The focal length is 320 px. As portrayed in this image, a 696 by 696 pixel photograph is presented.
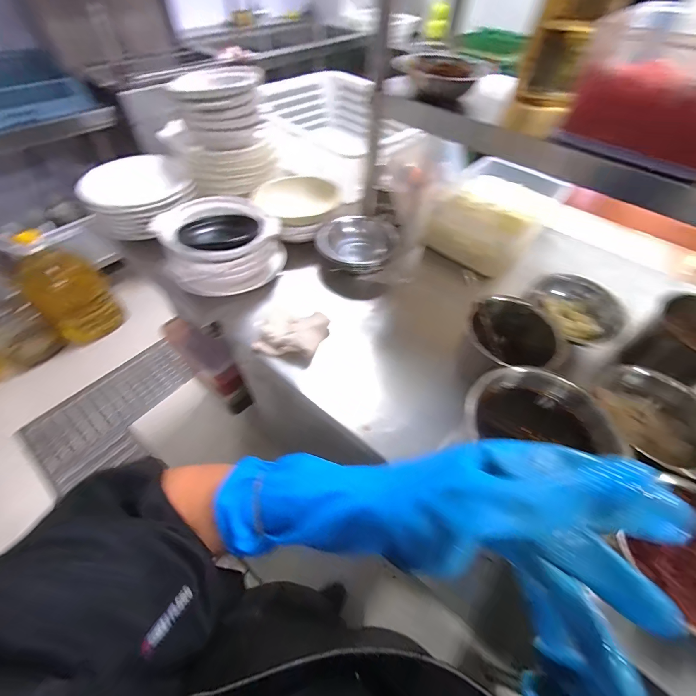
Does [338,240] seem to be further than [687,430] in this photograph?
Yes

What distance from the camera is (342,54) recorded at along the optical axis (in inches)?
72.31

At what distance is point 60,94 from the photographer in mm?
1221

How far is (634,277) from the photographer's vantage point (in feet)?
2.708

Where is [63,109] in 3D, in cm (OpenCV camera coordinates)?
(-109.8, -92.0, 124.5)

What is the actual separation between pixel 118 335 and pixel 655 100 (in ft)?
6.138

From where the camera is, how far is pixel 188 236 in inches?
24.37

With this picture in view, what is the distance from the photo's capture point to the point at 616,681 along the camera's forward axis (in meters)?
0.158

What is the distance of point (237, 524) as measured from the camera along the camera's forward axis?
0.213 metres

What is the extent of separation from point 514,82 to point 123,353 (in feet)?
5.466

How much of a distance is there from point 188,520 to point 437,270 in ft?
2.501

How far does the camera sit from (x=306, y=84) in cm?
107.7

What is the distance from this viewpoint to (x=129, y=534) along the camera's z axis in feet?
0.606

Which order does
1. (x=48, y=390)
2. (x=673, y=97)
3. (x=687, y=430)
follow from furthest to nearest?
(x=48, y=390), (x=687, y=430), (x=673, y=97)

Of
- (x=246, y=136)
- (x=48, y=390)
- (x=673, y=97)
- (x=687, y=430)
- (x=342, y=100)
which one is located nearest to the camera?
(x=673, y=97)

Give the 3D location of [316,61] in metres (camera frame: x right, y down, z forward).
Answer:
(-0.171, -1.548, 1.743)

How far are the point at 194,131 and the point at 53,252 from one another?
3.462 ft

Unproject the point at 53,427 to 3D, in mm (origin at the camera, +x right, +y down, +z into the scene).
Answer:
(-1198, 322, 1311)

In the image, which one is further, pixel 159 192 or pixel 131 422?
pixel 131 422

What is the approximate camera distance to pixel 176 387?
144.3 cm

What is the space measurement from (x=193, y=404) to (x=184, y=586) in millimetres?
1395

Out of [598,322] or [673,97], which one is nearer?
[673,97]

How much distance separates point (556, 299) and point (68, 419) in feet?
5.756
